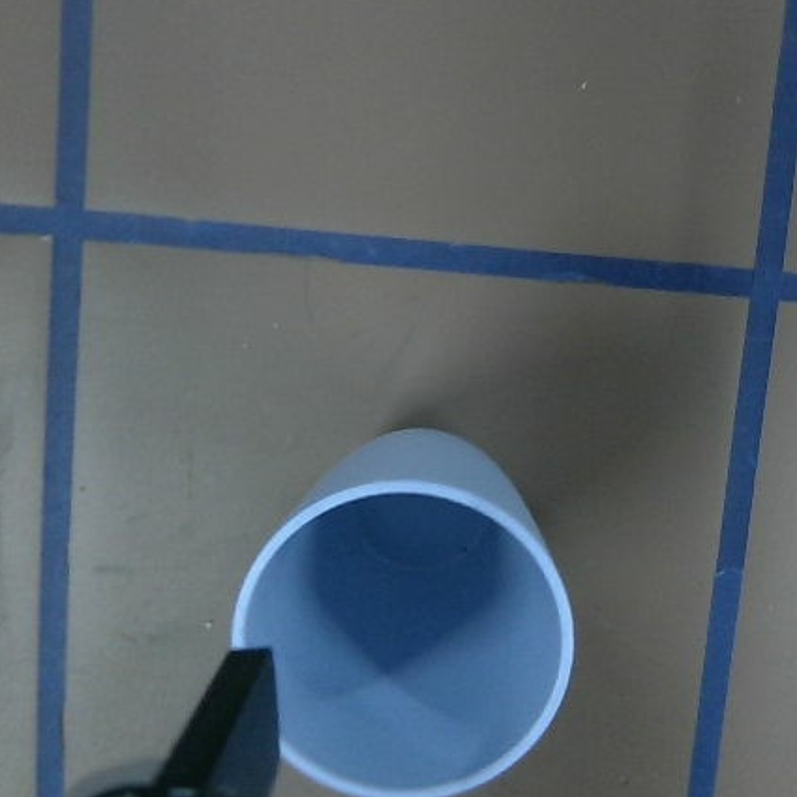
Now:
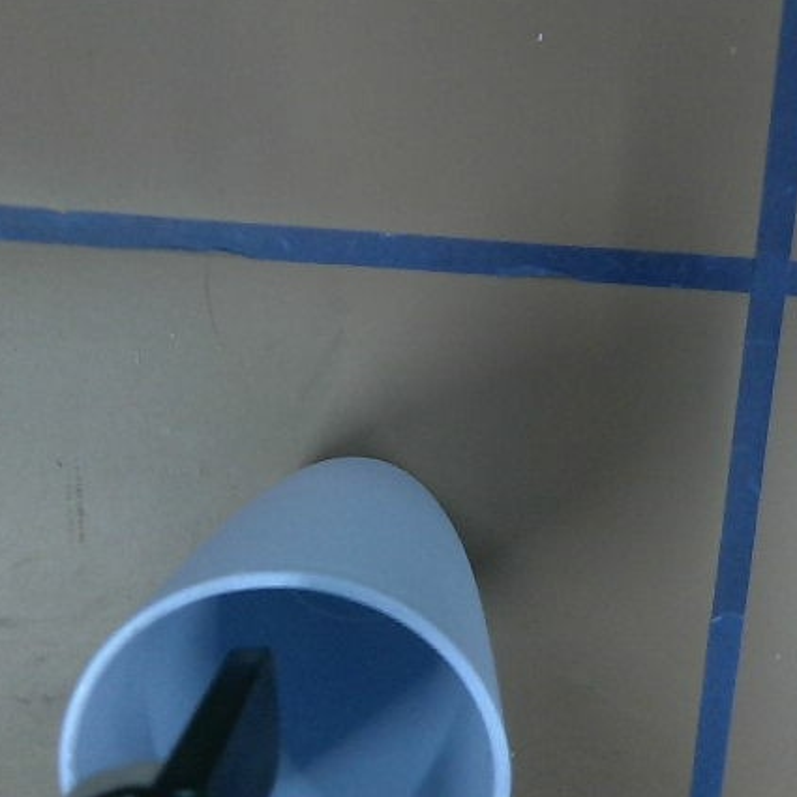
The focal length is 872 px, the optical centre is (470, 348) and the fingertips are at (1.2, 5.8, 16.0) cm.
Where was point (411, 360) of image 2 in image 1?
[471, 350]
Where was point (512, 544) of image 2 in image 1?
[549, 506]
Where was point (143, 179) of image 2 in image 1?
[258, 195]
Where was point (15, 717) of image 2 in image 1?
[123, 653]
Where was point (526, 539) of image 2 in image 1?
[560, 501]
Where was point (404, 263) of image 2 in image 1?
[468, 268]
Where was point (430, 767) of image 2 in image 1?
[487, 683]
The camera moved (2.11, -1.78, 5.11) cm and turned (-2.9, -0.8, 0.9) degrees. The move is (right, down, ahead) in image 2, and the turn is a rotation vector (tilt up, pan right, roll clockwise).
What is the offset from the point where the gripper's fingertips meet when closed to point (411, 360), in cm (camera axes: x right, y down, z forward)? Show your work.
Same point in image 1: (471, 350)
Lens distortion: small
With the camera's turn undone = (471, 350) rotated by (2.9, 0.8, -0.9) degrees = (483, 306)
Parallax in x = 483 − 411 = 72 px
Pixels from centre = 483 − 470 = 13 px
Depth = (focal length × move right − pixels from centre × move ahead) ÷ parallax = (872 × 2.11 − 13 × 5.11) ÷ 72 = (1839.92 − 66.43) ÷ 72 = 1773.49 ÷ 72 = 24.6 cm
Right of the camera = (x − centre x) × depth ÷ focal length = (411 − 470) × 24.6 ÷ 872 = -1.7 cm
Down from the camera = (y − centre y) × depth ÷ focal length = (360 − 348) × 24.6 ÷ 872 = 0.3 cm
From the fingertips = (right, down, depth) − fingertips = (-1.7, 0.3, 24.6) − (1.2, 5.8, 16.0) = (-2.9, -5.5, 8.6) cm
If I closed now, would that point be between the fingertips? no
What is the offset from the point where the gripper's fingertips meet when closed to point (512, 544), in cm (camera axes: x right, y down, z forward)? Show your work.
Same point in image 1: (549, 506)
Lens distortion: small
With the camera's turn undone = (549, 506) rotated by (2.9, 0.8, -0.9) degrees = (563, 460)
Parallax in y = 460 − 544 = -84 px
Pixels from centre = 460 − 348 = 112 px
Depth = (focal length × move down − pixels from centre × move ahead) ÷ parallax = (872 × (-1.78) − 112 × 5.11) ÷ (-84) = (-1552.16 − 572.32) ÷ (-84) = -2124.48 ÷ (-84) = 25.3 cm
Right of the camera = (x − centre x) × depth ÷ focal length = (512 − 470) × 25.3 ÷ 872 = 1.2 cm
Down from the camera = (y − centre y) × depth ÷ focal length = (544 − 348) × 25.3 ÷ 872 = 5.7 cm
From the fingertips = (right, down, depth) − fingertips = (1.2, 5.7, 25.3) − (1.2, 5.8, 16.0) = (0.0, -0.1, 9.3) cm
If I closed now, would that point be between the fingertips? no
